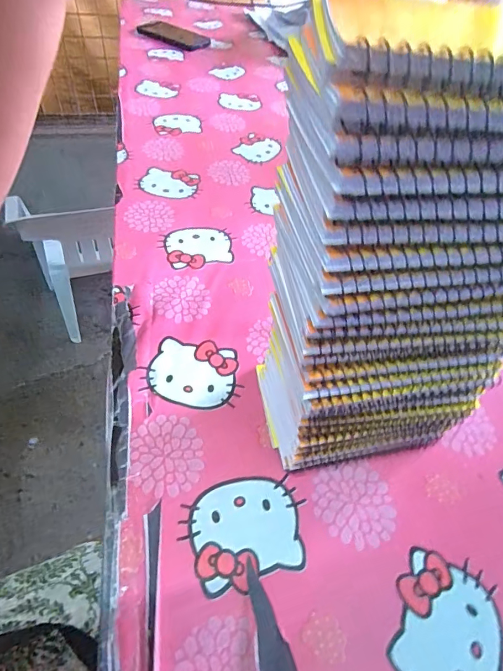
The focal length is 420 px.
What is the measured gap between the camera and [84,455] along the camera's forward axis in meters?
1.224

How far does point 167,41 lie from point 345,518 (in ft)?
3.373

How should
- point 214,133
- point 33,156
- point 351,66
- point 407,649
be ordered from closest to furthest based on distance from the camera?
point 351,66
point 407,649
point 214,133
point 33,156

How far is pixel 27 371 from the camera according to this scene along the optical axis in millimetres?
1415

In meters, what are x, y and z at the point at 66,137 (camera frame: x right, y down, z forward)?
(-0.629, -0.670, 1.428)

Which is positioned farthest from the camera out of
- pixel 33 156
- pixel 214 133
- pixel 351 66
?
pixel 33 156

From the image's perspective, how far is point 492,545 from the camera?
31.1 centimetres

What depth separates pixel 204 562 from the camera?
0.287 meters

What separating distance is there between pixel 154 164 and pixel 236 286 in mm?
273

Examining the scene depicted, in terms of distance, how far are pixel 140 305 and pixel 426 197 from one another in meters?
0.326

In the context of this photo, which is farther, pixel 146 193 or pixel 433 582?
pixel 146 193

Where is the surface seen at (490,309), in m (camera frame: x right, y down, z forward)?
(0.122, -0.013, 0.216)

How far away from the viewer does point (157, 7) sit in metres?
1.105

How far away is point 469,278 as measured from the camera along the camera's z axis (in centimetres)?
19.1

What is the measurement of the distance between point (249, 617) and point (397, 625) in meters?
0.098

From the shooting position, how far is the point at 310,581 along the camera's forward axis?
285 mm

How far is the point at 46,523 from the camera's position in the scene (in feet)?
3.664

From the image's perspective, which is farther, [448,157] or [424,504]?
[424,504]

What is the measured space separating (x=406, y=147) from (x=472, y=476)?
0.299 metres

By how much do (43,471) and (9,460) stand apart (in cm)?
11.3

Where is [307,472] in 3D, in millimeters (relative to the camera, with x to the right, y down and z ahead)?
(44, 109, 335)

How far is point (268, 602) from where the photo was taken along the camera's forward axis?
275mm

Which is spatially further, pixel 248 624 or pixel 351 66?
pixel 248 624
